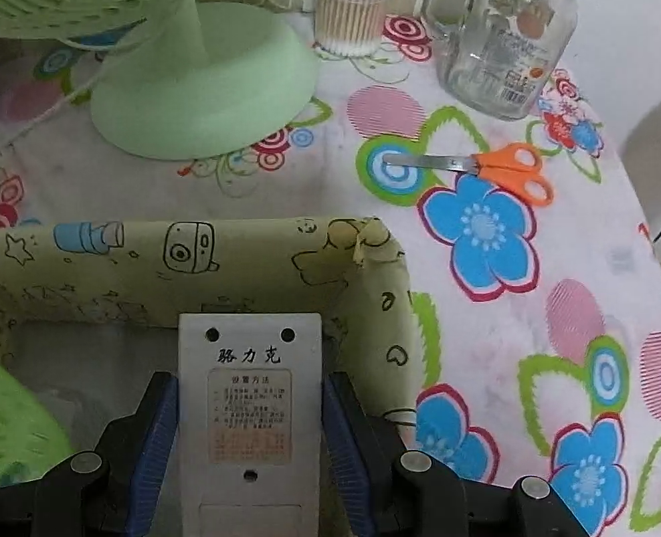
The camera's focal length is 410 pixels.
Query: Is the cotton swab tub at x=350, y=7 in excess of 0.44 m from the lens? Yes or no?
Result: No.
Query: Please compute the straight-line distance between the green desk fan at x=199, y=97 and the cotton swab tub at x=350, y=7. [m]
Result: 0.13
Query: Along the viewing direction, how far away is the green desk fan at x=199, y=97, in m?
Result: 0.25
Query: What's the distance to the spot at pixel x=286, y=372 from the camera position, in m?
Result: 0.12
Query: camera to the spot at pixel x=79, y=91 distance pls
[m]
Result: 0.25
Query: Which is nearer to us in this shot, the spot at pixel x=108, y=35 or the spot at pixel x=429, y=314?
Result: spot at pixel x=429, y=314
